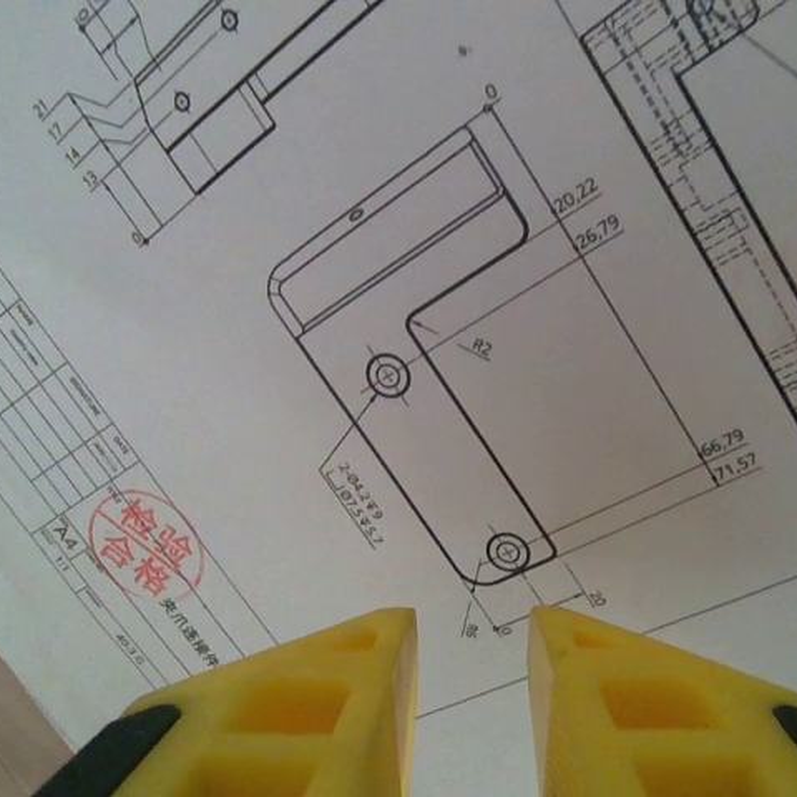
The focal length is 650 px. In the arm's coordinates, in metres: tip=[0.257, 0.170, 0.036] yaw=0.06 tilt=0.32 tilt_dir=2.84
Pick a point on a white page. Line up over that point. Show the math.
White page: at (578, 286)
Going straight down, the gripper lands at: (509, 562)
Offset right in the image ~ 0.009 m
Offset up in the image ~ 0.048 m
Image right, in the arm's axes = (cos(yaw), sin(yaw)) = (cos(0.06), sin(0.06)) = (0.998, 0.060)
Image up, in the arm's axes = (-sin(yaw), cos(yaw)) = (-0.060, 0.998)
Move = offset right * image right + offset up * image up = 0.009 * (0.998, 0.060) + 0.048 * (-0.060, 0.998) = (0.006, 0.048) m
Target = tip + move = (0.257, 0.170) + (0.006, 0.048) = (0.263, 0.218) m
Length of the move = sqrt(0.006**2 + 0.048**2) = 0.048 m
Lined up to begin with (within 0.02 m)? 0.048 >= 0.02, so no
